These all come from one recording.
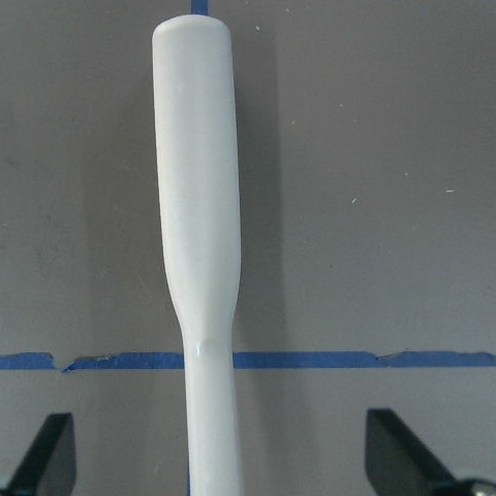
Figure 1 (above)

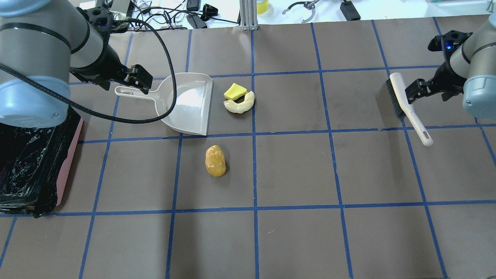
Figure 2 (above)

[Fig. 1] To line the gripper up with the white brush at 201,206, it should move 0.1 inches left and 2.8 inches up.
